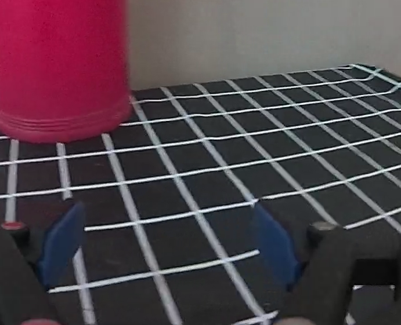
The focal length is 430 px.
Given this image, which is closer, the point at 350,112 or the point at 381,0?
the point at 350,112

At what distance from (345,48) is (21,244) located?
556 mm

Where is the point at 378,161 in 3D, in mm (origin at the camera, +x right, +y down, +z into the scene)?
(144, 3, 331)

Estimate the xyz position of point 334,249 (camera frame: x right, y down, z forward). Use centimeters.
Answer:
(2.7, 1.8, 8.4)

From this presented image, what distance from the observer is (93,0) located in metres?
0.309

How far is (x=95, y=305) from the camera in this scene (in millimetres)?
198

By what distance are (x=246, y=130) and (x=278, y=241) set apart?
0.273 metres

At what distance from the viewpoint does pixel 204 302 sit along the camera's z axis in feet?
0.674

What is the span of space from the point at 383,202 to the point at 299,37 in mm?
305

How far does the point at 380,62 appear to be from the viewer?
594 millimetres

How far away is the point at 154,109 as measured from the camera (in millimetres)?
407

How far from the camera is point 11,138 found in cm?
34.1

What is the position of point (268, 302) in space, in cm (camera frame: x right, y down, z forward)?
(3.4, 7.0, 20.6)

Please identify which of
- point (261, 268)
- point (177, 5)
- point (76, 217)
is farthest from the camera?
point (177, 5)

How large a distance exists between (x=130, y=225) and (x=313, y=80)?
32.7 cm

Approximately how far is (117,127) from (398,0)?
462 mm

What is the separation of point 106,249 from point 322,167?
175 mm

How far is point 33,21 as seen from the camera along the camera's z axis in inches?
11.88

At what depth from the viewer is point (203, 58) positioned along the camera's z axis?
488 mm

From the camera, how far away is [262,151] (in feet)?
1.126

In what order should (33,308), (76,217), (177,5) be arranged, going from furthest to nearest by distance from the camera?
(177,5) → (76,217) → (33,308)

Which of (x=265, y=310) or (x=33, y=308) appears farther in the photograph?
(x=265, y=310)

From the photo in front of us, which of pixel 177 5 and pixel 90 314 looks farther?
pixel 177 5
